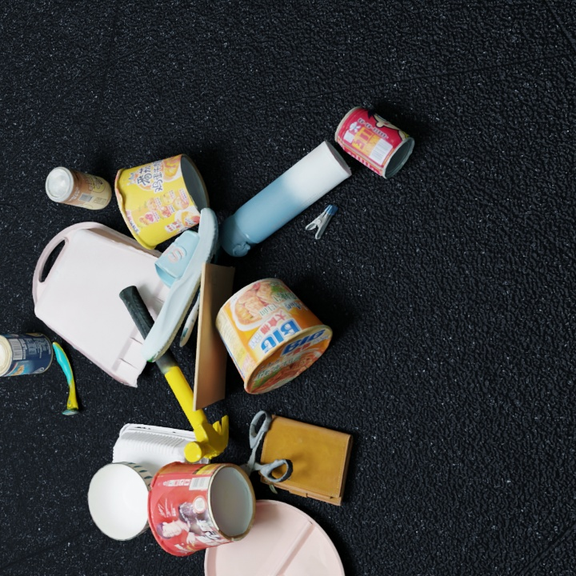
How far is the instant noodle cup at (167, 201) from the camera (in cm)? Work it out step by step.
Edges: (122, 216), (203, 181)
True span across the line of sight ~ 14.1 cm
Span in pixels = sqrt((203 - 122)**2 + (216 - 181)**2) = 88 px
Focal length ~ 730 px
Distance = focal length * true span / span in pixels = 730 * 14.1 / 88 = 117.0 cm
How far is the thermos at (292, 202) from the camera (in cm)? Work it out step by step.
Edges: (221, 245), (340, 155)
True span across the line of sight ~ 22.4 cm
Span in pixels = sqrt((340 - 221)**2 + (245 - 155)**2) = 149 px
Distance = focal length * true span / span in pixels = 730 * 22.4 / 149 = 109.7 cm
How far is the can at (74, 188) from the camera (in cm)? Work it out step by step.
Edges: (45, 181), (111, 197)
True span across the line of sight ~ 11.6 cm
Span in pixels = sqrt((111 - 45)**2 + (197 - 181)**2) = 68 px
Distance = focal length * true span / span in pixels = 730 * 11.6 / 68 = 124.5 cm
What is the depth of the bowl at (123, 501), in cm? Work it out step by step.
Edges: (119, 462), (119, 540)
True span across the line of sight ~ 12.2 cm
Span in pixels = 540 - 462 = 78 px
Distance = focal length * true span / span in pixels = 730 * 12.2 / 78 = 114.2 cm
